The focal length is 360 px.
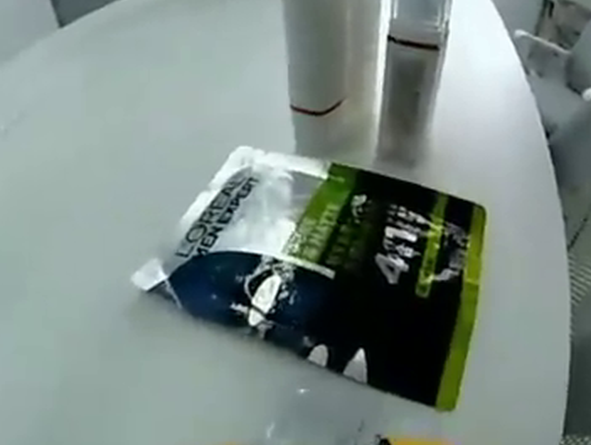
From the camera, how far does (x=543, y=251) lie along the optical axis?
0.170m

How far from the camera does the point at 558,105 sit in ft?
3.743

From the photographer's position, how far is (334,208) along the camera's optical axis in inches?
7.45

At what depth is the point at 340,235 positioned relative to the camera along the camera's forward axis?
0.580ft

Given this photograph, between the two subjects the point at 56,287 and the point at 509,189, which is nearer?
the point at 56,287

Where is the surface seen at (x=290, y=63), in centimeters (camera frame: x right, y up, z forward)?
(-0.3, 9.0, 18.7)

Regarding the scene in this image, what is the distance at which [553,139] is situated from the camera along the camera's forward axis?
0.250m

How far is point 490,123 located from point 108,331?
308mm

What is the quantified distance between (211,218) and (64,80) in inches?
16.58

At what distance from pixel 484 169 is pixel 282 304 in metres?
0.167

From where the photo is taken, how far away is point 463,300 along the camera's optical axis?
151 mm

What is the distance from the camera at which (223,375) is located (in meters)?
0.135

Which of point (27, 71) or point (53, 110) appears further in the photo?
point (27, 71)

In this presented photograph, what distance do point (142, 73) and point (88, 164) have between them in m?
0.174

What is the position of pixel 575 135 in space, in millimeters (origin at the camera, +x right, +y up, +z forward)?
(237, 86, 231)

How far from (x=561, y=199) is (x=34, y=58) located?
3.158ft

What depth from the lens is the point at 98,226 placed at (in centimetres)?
19.7

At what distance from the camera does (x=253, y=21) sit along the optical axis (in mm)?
470

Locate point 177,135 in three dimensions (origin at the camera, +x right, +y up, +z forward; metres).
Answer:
(-0.088, 0.068, 0.256)

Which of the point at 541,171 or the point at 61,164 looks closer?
the point at 541,171

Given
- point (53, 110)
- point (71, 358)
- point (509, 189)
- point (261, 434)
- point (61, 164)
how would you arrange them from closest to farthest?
point (261, 434) < point (71, 358) < point (509, 189) < point (61, 164) < point (53, 110)

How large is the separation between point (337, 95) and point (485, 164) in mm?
113

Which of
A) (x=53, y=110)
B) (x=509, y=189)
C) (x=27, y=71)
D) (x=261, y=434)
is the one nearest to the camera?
(x=261, y=434)
